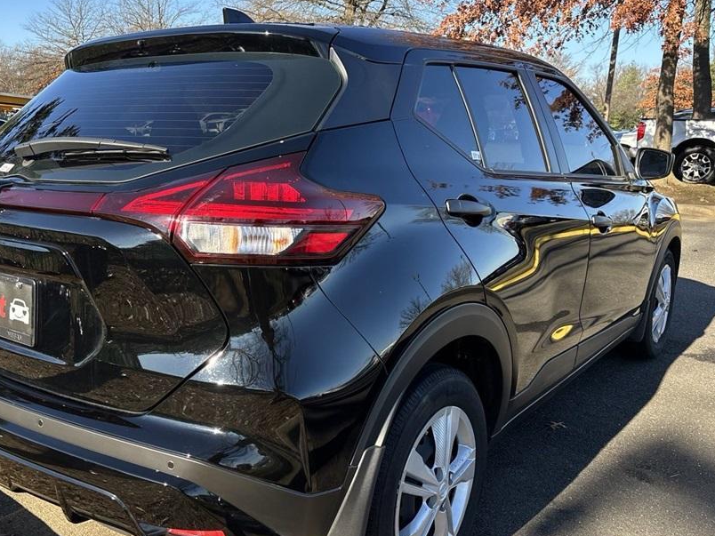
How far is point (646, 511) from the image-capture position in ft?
9.31

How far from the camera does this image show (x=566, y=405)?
3917mm

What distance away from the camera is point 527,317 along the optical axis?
103 inches

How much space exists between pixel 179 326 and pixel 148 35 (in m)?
1.18

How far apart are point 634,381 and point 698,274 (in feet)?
12.3

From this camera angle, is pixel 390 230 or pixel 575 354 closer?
pixel 390 230

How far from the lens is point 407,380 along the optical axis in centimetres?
189

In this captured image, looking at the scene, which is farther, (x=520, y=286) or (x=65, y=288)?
(x=520, y=286)

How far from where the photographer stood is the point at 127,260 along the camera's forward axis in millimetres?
1665

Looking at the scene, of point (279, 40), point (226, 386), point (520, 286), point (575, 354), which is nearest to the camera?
point (226, 386)

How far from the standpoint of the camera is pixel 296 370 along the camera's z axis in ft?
5.32

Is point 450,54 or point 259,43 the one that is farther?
point 450,54

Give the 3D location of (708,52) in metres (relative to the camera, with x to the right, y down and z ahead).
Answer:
(7.16, -4.39, 14.51)

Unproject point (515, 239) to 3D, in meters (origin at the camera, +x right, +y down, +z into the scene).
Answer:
(0.56, -0.10, 2.48)

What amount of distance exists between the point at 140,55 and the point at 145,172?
756mm

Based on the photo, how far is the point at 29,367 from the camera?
73.5 inches

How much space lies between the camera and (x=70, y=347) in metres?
1.79

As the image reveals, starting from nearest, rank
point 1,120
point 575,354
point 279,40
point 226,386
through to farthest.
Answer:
point 226,386 < point 279,40 < point 575,354 < point 1,120

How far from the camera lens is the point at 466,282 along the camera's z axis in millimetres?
2159

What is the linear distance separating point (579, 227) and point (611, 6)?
34.8 ft

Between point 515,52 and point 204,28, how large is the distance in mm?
1594

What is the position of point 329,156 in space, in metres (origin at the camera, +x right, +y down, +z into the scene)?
(-0.08, -0.29, 1.81)

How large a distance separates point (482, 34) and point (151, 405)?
505 inches
